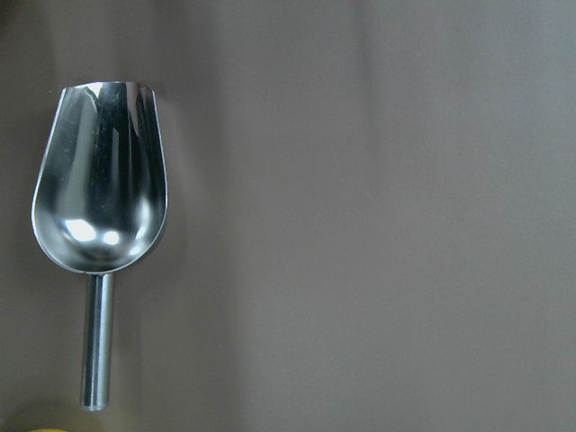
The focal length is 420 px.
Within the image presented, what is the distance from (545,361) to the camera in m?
0.337

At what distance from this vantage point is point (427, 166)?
32.9 cm

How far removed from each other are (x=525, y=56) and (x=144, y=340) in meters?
0.380

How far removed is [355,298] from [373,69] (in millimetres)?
182

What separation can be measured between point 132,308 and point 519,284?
0.315 m

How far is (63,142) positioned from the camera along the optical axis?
1.016 feet

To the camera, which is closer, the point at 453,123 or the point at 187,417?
the point at 453,123

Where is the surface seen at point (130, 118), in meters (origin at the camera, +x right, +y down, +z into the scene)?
(-0.122, -0.074, 0.319)

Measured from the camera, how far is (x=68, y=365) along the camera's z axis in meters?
0.350

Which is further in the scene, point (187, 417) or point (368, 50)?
point (187, 417)

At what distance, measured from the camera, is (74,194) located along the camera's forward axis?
30.8 centimetres

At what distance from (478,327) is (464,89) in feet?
0.623

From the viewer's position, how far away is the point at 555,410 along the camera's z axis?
34.0 centimetres

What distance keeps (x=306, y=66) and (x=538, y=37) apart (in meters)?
0.180

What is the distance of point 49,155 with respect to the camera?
0.307 meters

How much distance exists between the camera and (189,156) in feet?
1.095

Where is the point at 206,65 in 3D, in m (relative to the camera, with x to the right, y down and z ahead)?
(-0.065, -0.118, 0.328)

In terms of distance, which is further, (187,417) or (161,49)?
(187,417)

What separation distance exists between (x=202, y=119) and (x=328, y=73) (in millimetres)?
106

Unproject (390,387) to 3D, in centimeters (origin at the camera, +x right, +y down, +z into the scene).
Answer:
(8.3, 14.2, 34.3)

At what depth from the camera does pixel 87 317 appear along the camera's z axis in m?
0.296
